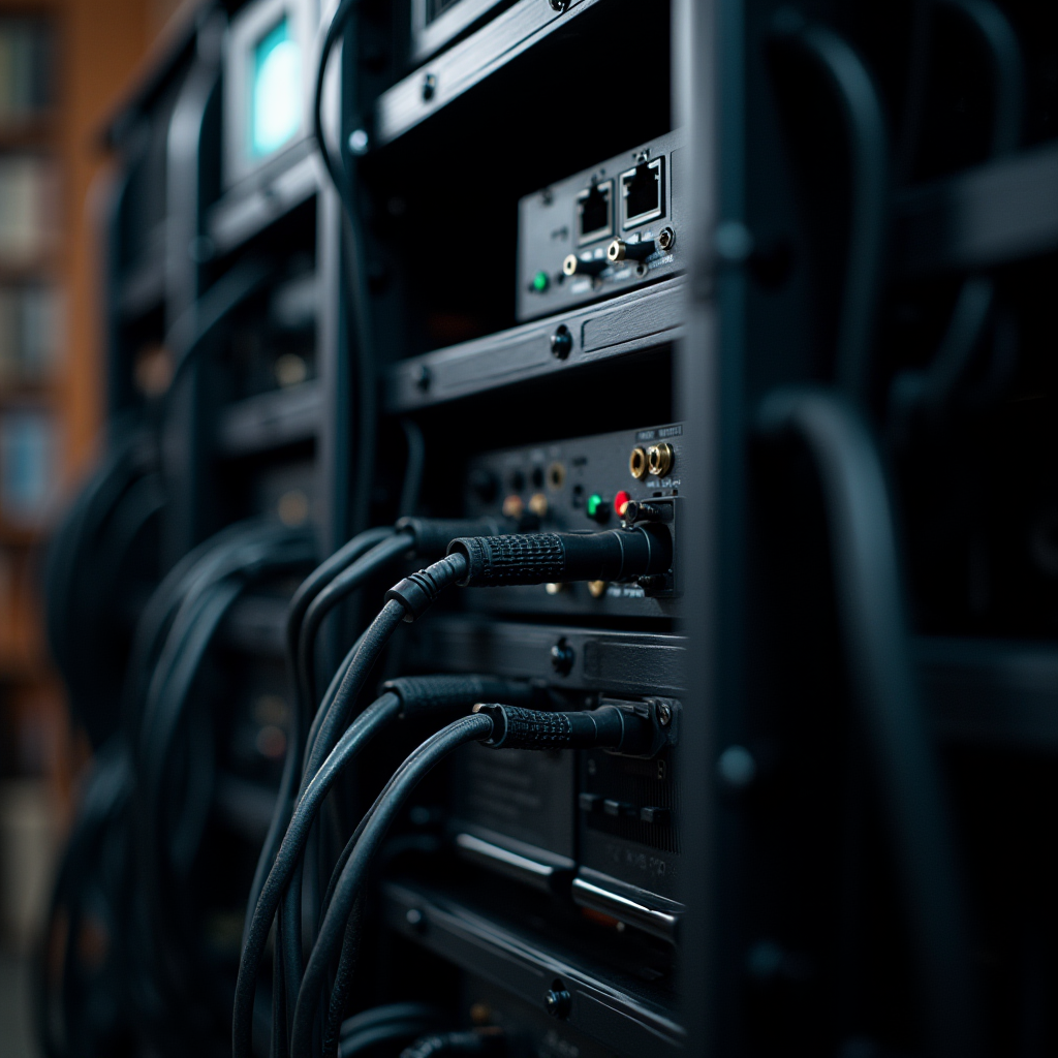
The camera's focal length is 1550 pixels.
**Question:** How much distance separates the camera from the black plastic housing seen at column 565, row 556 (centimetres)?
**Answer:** 45.5 cm

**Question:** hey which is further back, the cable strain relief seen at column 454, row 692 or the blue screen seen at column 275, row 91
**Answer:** the blue screen

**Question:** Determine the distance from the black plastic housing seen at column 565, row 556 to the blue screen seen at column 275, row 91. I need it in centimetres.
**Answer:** 34.3 cm

